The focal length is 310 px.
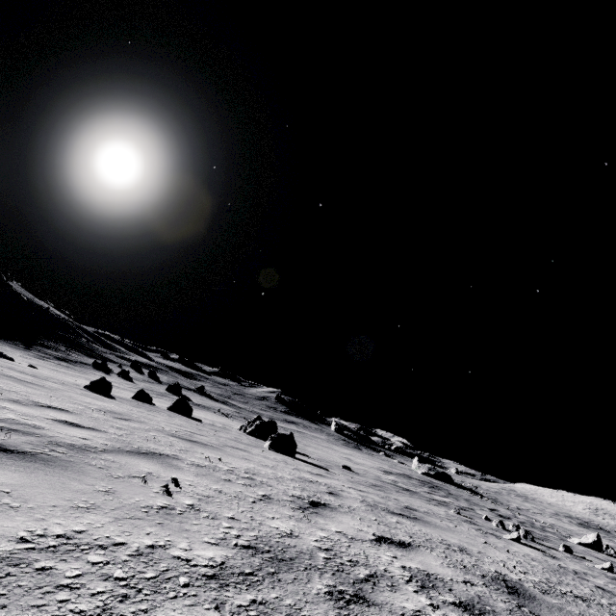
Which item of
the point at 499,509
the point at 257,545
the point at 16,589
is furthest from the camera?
the point at 499,509

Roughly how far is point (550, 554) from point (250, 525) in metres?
8.17

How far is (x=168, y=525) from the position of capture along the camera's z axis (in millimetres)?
1942

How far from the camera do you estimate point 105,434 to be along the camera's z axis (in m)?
4.00

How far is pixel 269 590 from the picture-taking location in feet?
5.13

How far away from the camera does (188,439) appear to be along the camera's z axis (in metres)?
6.05

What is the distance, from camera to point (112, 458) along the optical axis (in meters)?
3.01

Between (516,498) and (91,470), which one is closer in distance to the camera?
(91,470)

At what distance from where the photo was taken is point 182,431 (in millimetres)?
7094

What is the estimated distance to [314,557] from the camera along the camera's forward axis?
7.14 feet

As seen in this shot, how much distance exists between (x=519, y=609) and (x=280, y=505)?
2185 mm

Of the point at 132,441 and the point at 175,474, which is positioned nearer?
the point at 175,474

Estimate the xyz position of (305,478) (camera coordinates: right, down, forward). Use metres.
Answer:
(-0.05, 3.28, 5.92)

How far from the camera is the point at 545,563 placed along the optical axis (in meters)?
5.17

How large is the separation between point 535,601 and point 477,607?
3.98 feet

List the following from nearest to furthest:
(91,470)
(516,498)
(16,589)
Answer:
(16,589) < (91,470) < (516,498)

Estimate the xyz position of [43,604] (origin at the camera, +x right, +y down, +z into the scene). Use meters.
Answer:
(-0.88, 0.99, 1.02)

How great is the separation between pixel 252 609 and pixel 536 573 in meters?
4.89

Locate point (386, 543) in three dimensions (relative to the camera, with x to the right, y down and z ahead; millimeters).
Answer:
(812, 2437, 3189)

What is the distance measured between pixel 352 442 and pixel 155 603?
81.2 meters

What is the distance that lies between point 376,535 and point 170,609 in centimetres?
286

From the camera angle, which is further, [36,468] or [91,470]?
[91,470]

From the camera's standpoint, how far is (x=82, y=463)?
2578 mm
